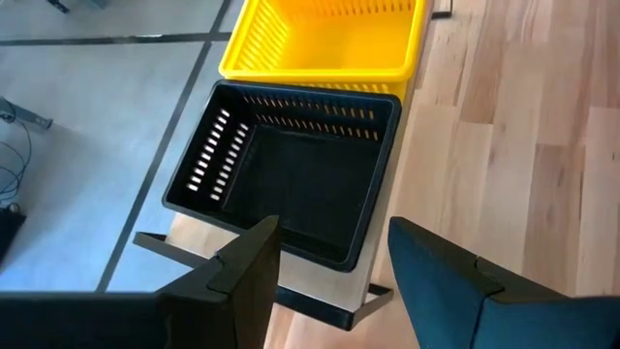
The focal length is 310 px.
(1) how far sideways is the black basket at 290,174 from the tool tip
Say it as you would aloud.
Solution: left: twenty-nine millimetres
